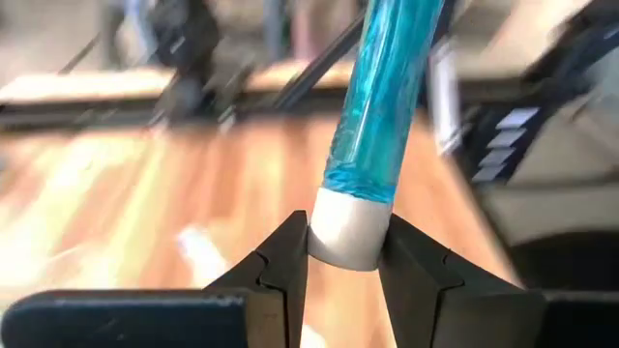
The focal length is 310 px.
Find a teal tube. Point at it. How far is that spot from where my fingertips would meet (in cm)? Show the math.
Where the fingertips would meet: at (340, 231), depth ~ 11.0 cm
Teal tube: at (364, 164), depth ~ 8.8 cm
Ahead = object depth - fingertip depth = 8.8 - 11.0 = -2.2 cm
Right of the fingertips ~ 0.5 cm
Down from the fingertips ~ -2.3 cm
Straight-line distance = sqrt(ahead**2 + right**2 + down**2) = sqrt((-2.2)**2 + 0.5**2 + (-2.3)**2) = 3.2 cm
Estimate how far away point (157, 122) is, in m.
0.48
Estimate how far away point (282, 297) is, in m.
0.06
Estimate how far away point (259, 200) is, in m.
0.38
